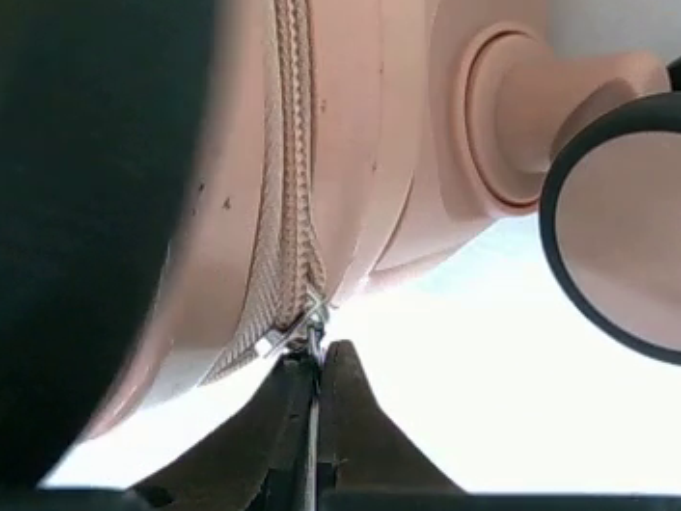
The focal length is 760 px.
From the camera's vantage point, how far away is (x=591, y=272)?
16.9cm

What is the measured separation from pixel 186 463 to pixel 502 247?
16.1 cm

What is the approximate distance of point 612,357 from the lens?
0.210 meters

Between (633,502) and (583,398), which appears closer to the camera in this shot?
(633,502)

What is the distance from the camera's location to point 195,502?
0.071 meters

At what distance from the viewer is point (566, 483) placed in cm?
23.0

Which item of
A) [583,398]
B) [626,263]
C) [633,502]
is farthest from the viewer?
[583,398]

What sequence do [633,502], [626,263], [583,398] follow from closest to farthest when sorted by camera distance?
[633,502] → [626,263] → [583,398]

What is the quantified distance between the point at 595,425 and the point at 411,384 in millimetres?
73

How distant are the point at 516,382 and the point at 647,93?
10.4 centimetres

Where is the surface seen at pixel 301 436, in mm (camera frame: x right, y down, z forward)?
(-5, 23, 94)

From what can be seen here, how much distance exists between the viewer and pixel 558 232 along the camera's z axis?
0.173 meters

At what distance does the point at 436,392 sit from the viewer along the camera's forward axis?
264 millimetres

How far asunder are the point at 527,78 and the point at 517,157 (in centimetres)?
2.0

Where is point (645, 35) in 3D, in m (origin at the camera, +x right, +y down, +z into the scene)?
(0.074, -0.054, 0.182)

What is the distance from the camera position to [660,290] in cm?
15.7

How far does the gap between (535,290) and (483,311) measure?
0.022 meters

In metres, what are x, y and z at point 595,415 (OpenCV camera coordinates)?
(0.074, 0.046, 0.217)

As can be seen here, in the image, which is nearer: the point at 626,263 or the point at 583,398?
the point at 626,263

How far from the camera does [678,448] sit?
200mm

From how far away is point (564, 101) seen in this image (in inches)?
7.05

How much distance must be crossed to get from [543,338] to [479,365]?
1.12 inches
